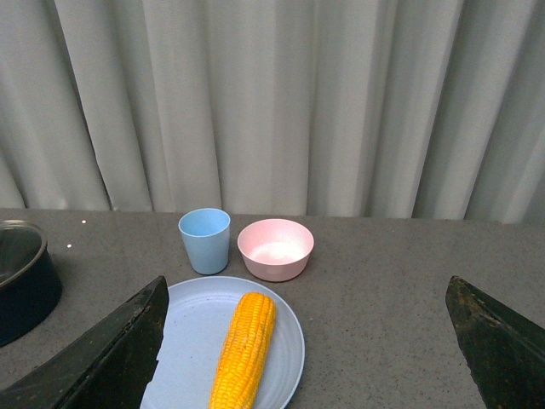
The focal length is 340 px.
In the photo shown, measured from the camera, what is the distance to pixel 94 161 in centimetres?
65.7

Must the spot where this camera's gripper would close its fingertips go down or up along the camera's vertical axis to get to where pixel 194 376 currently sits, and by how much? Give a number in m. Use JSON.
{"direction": "down", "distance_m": 0.168}

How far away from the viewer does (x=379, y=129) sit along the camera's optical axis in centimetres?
63.9

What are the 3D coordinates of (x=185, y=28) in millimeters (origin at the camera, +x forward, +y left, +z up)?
(510, 133, 273)

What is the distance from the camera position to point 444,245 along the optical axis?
60.3 centimetres

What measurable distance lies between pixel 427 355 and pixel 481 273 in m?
0.209

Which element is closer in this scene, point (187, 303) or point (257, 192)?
point (187, 303)

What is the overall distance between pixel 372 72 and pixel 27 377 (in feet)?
1.903

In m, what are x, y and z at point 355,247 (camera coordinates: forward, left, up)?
(0.600, -0.146, -0.069)

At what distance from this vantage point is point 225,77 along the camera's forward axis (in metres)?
0.570

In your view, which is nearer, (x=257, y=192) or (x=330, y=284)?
(x=330, y=284)

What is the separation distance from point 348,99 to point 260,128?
0.521ft

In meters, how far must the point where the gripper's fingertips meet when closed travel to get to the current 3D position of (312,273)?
0.449

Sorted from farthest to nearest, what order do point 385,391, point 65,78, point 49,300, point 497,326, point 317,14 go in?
point 65,78 > point 317,14 > point 49,300 > point 385,391 > point 497,326

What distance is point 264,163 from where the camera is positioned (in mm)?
632

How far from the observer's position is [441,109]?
1.988ft

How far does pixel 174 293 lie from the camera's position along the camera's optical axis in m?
0.468

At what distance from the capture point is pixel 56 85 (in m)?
0.568

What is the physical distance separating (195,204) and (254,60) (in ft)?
0.990

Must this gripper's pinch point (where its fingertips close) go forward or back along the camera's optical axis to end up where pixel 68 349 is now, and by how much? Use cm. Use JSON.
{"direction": "back", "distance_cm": 3.1}

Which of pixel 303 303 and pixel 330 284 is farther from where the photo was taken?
pixel 330 284

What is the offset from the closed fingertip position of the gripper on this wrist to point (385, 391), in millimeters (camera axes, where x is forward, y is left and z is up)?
(271, -116, -180)

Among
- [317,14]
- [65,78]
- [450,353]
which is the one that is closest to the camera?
[450,353]

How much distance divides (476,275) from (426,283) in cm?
9.0

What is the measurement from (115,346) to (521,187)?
2.454 feet

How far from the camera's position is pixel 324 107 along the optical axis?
60.7cm

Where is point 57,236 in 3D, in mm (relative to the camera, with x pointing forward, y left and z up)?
(627, 402, -52)
